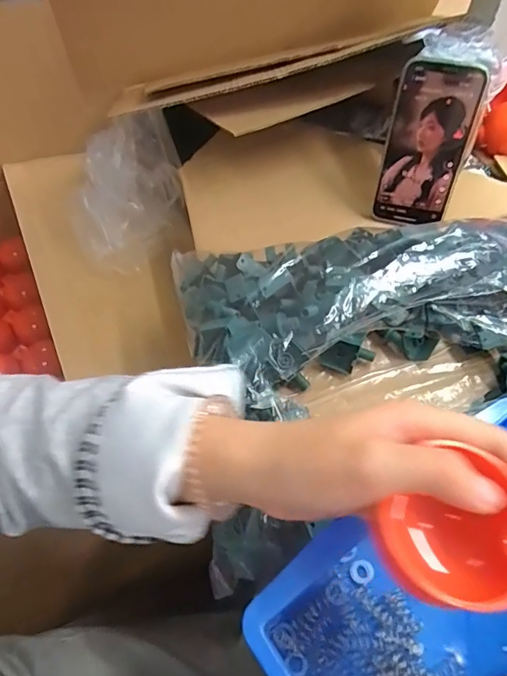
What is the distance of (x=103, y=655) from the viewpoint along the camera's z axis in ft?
1.374

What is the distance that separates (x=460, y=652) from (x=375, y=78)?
1.632ft

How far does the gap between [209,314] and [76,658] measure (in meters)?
0.322

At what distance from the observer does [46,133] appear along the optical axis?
0.743 meters

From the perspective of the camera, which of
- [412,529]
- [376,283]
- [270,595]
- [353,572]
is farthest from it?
[376,283]

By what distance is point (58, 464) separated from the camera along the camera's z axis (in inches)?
10.36

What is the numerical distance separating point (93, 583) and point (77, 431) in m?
0.305

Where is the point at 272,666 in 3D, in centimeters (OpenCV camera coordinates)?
(0.8, 14.7, 21.3)

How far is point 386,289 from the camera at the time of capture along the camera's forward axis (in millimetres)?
361

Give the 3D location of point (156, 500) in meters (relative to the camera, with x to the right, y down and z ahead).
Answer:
(-0.047, 0.078, 0.230)

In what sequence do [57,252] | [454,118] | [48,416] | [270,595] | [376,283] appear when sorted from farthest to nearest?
[57,252]
[454,118]
[376,283]
[48,416]
[270,595]

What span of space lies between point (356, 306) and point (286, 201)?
0.264m

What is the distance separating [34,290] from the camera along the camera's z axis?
0.667 m

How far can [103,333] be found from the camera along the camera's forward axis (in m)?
0.492

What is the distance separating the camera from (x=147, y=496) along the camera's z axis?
231mm

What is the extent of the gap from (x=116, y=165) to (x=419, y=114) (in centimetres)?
33.5

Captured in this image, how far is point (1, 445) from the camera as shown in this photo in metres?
0.272

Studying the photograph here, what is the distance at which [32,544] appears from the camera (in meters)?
0.456

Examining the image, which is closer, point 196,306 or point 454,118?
point 196,306

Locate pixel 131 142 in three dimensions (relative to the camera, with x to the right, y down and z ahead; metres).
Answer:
(-0.142, -0.227, 0.552)

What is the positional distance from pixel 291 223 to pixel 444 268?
25.0 cm
